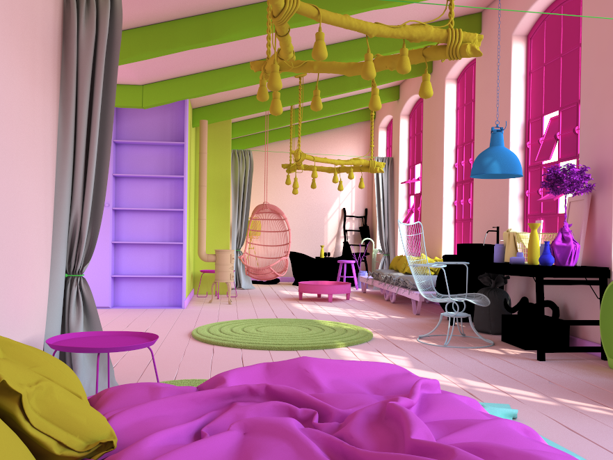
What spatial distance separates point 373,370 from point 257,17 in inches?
167

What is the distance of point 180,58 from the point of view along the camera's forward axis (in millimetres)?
7177

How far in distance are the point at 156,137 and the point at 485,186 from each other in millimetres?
4637

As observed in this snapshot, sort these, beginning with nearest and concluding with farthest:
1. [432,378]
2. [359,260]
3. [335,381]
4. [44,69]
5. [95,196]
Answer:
[335,381]
[44,69]
[95,196]
[432,378]
[359,260]

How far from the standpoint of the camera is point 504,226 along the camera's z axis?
7.57m

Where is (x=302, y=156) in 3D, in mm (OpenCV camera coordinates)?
(-63, -1116, 9379)

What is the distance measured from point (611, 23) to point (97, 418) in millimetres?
5515

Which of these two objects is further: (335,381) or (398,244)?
(398,244)

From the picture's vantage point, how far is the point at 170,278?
29.2 feet

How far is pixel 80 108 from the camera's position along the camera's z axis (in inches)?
162

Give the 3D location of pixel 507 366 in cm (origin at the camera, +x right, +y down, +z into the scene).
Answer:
(165, 112, 505)

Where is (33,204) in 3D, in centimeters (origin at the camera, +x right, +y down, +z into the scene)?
(-159, -15, 359)

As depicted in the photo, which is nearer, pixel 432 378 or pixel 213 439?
pixel 213 439

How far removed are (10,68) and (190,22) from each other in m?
2.99

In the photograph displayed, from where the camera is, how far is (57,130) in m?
4.08

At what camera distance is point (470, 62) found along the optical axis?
9.33 metres

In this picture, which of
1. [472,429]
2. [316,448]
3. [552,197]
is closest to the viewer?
[316,448]

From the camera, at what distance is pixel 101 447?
6.17ft

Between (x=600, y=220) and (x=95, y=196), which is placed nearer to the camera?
(x=95, y=196)

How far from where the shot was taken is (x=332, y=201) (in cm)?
1448

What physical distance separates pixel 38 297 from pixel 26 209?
57 centimetres

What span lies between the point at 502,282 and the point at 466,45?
3.37 meters

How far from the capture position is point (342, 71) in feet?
16.4
